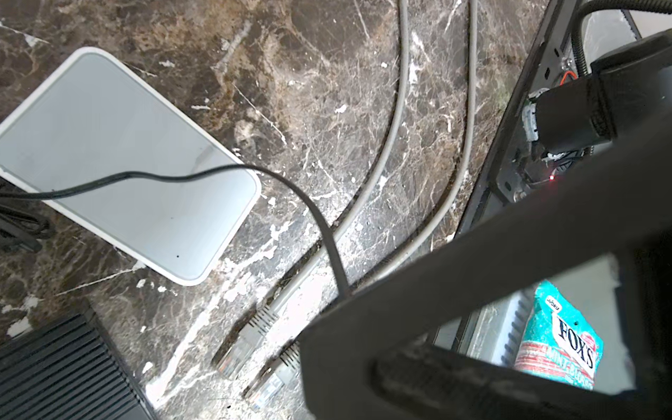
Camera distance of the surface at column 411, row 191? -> Close to 290 millimeters.
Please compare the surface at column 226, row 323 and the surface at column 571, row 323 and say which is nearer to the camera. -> That's the surface at column 226, row 323.
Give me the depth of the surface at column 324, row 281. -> Depth: 246 millimeters.
